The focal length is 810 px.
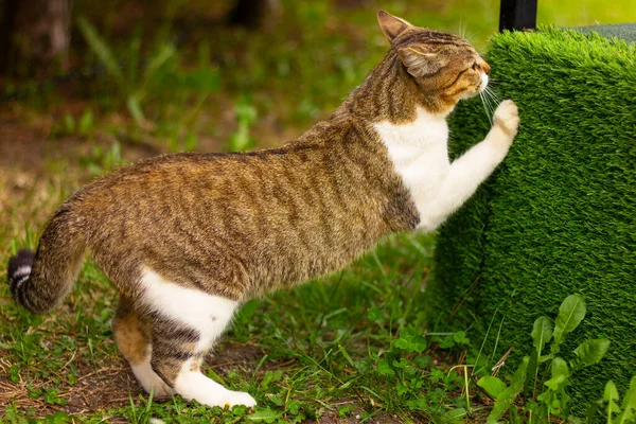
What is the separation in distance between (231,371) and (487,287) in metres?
1.17

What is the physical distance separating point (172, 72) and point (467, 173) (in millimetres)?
4170

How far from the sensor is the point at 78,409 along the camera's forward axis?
3.24 meters

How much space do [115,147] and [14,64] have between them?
6.00 feet

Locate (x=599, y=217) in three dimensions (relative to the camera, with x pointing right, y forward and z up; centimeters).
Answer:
(102, 292, -2)

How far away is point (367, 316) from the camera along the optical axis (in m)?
3.88

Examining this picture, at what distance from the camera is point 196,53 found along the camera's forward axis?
772 cm

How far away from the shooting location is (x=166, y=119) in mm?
6336

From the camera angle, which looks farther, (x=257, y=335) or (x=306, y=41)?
(x=306, y=41)

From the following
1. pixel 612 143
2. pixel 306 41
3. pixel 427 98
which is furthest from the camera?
pixel 306 41

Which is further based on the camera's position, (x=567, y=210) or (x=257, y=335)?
(x=257, y=335)

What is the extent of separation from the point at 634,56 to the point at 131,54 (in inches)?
180

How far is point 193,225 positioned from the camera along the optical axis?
312cm

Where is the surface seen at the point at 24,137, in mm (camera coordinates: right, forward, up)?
(-2209, 6094, 563)

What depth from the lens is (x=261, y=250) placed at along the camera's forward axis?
10.6 ft

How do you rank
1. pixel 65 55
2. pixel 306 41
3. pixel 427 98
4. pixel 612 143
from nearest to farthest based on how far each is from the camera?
pixel 612 143 → pixel 427 98 → pixel 65 55 → pixel 306 41

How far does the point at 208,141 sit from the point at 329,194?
304cm

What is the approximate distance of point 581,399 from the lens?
3.08m

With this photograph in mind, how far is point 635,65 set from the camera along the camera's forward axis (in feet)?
8.99

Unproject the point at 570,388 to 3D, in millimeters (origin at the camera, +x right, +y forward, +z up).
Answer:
(975, 3119, -681)

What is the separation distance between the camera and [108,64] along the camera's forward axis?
254 inches

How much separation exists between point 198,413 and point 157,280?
542 mm

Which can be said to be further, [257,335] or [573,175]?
[257,335]
